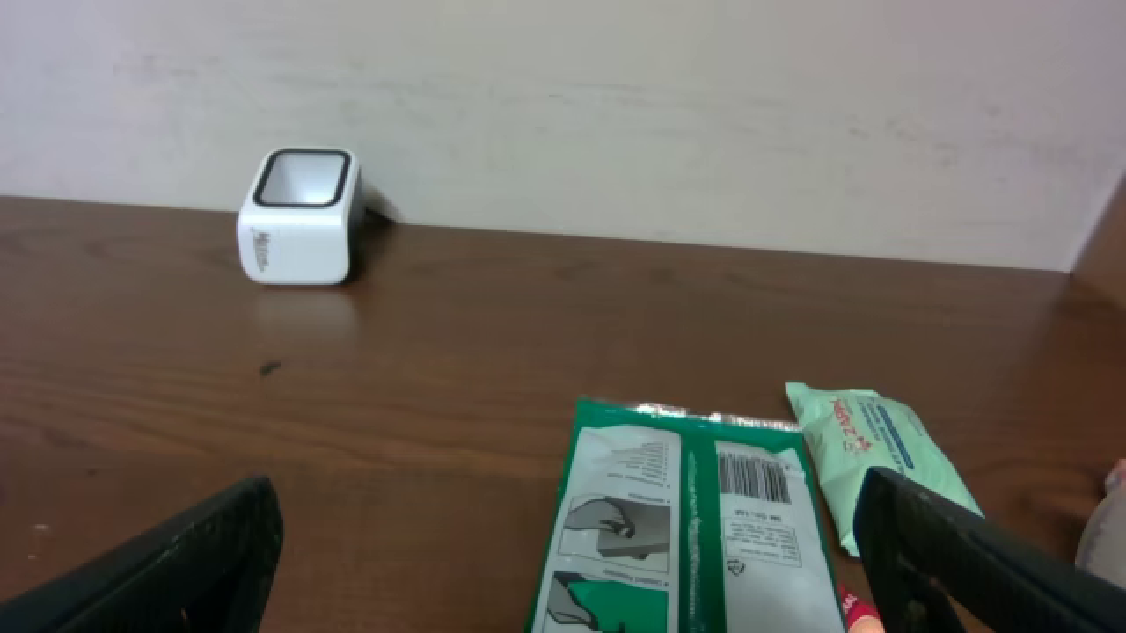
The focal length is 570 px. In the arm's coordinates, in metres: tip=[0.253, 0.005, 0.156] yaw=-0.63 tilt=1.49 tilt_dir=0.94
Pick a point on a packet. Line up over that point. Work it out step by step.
Packet: at (687, 547)
Going straight down, the gripper lands: below the image
Gap right in the image ≈ 0.067 m
Gap up in the image ≈ 0.116 m
Image right, in the arm's axes = (cos(yaw), sin(yaw)) = (cos(-0.63), sin(-0.63)) = (0.808, -0.589)
Image up, in the arm's axes = (-sin(yaw), cos(yaw)) = (0.589, 0.808)
Move = gap right × image right + gap up × image up = 0.067 × (0.808, -0.589) + 0.116 × (0.589, 0.808) = (0.122, 0.054) m
New position = tip + move = (0.253, 0.005) + (0.122, 0.054) = (0.375, 0.059) m
Length of the move = √(0.122² + 0.054²) = 0.133 m
Lined up before moving (within 0.02 m)? 0.133 ≥ 0.02, so no
